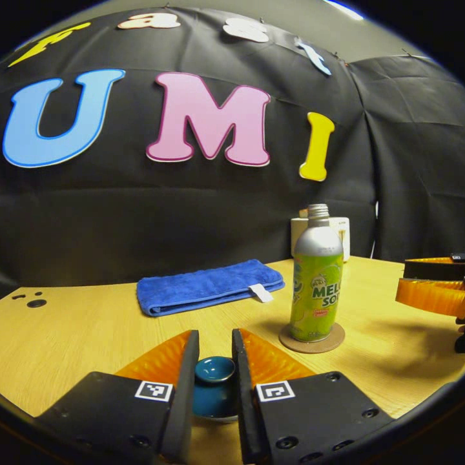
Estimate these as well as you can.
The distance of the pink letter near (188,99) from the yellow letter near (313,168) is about 50.9 cm.
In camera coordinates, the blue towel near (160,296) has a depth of 39.7 cm.
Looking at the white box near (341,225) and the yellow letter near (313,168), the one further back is the yellow letter.
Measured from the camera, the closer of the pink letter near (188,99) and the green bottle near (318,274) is the green bottle.
